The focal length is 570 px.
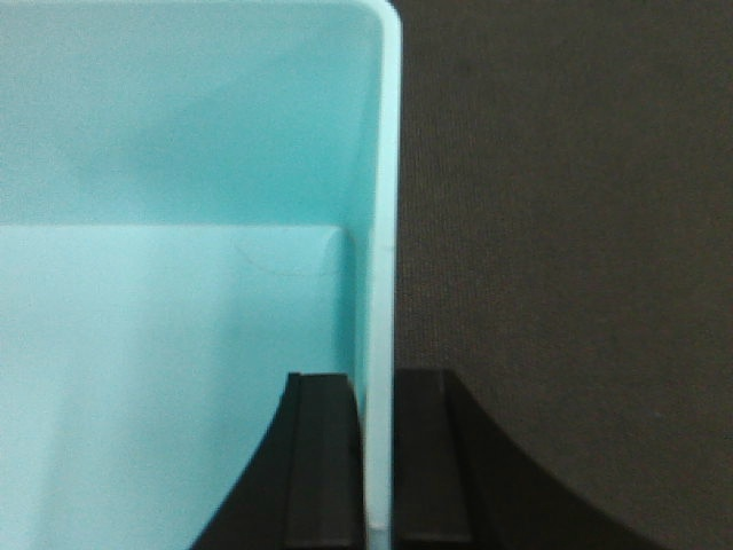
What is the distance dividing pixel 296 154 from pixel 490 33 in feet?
0.70

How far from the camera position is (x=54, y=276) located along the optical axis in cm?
22.1

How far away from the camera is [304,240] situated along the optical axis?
9.13 inches

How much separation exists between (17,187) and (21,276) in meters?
0.04

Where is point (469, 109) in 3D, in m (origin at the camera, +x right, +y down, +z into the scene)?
(0.060, -0.085, 0.330)

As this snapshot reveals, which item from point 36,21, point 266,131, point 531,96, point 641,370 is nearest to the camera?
point 36,21

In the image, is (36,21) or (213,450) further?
(213,450)

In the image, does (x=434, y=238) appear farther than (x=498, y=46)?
No

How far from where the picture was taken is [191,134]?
0.603 ft

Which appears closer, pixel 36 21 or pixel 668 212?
pixel 36 21

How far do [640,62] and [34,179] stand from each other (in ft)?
1.10

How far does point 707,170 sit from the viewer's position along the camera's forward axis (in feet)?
1.06

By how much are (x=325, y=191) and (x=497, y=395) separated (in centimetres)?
12.8

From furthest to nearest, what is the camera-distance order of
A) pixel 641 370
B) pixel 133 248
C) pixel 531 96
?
pixel 531 96 → pixel 641 370 → pixel 133 248

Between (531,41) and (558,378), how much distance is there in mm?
206

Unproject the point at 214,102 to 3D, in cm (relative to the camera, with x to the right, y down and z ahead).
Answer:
(-4.6, -4.6, 17.2)

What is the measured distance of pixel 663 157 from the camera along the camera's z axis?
326 millimetres

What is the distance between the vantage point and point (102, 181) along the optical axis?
20.6 centimetres

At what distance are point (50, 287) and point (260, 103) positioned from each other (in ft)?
0.38

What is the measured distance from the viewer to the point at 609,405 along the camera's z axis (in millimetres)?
268

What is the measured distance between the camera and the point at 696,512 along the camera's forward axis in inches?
9.74

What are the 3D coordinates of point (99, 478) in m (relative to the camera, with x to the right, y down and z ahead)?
(-0.091, 0.076, 0.195)

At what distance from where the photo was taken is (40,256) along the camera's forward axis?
22.5 centimetres
